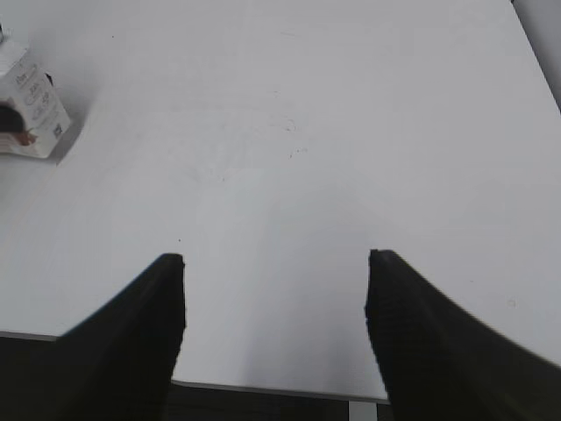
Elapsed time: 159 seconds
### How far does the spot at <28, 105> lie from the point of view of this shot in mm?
Maybe 376 mm.

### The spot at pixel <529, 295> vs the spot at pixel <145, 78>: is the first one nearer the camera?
Yes

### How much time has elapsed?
159 seconds have elapsed.

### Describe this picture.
Two dark gripper fingers reach over a mostly bare white tabletop, with a pale object that has dark markings partly in view at the upper left.

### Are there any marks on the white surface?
Yes, it has a few tiny dark specks scattered on it.

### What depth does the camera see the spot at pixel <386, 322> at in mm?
About 105 mm.

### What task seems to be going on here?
It isn't clear, as the gripper is open over a mostly empty surface and isn't holding anything.

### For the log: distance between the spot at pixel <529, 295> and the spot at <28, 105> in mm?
457 mm

